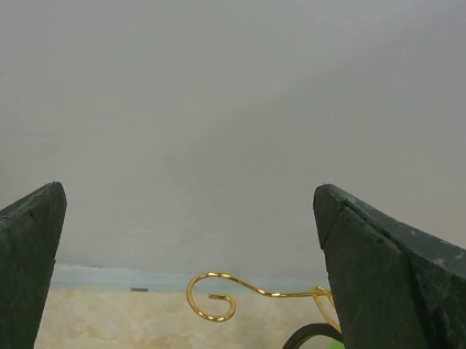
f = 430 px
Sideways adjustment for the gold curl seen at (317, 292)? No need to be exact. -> Right by 12 cm
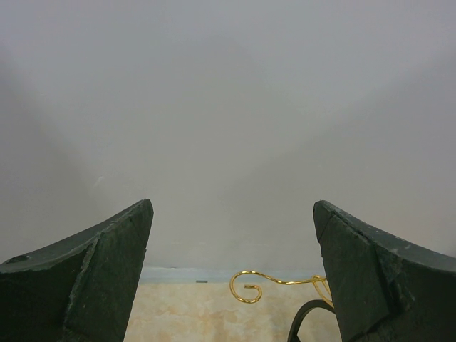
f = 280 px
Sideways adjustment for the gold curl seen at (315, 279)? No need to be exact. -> Right by 12 cm
